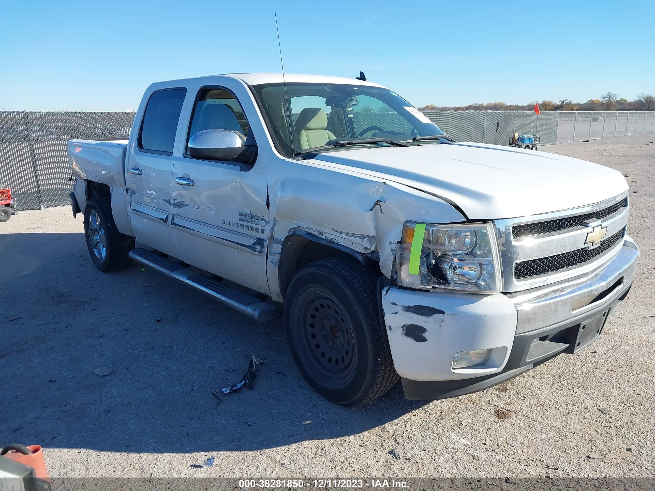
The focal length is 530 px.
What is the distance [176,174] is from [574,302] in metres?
3.26

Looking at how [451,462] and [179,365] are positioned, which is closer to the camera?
[451,462]

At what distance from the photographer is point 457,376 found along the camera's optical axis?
266cm

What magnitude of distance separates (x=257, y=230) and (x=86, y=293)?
9.71 feet

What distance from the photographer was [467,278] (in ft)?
8.48

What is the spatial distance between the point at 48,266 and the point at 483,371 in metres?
6.09

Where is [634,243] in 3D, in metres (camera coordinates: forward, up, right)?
(3.79, 0.02, 2.21)

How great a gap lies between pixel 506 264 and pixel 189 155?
9.46 feet

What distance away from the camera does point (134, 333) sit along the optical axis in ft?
15.1

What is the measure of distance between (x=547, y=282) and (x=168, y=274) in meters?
3.32

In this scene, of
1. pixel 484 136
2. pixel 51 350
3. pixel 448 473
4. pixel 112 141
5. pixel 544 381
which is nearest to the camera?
pixel 448 473

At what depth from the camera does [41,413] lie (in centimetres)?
335

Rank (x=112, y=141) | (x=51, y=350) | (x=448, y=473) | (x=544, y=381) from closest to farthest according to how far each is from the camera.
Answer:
(x=448, y=473) < (x=544, y=381) < (x=51, y=350) < (x=112, y=141)

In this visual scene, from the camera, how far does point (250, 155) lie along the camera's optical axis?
3719 millimetres

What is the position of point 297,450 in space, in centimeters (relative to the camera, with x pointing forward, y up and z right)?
(291, -113, -17)

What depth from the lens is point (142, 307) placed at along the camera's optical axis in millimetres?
5223

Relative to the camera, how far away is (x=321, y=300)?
330cm

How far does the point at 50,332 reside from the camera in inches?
184

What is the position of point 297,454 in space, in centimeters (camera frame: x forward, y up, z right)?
(287, -114, -16)

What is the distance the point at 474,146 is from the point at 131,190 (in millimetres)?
3389

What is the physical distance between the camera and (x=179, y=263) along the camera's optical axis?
207 inches

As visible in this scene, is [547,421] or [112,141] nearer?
[547,421]

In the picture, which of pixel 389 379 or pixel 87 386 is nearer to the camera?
pixel 389 379
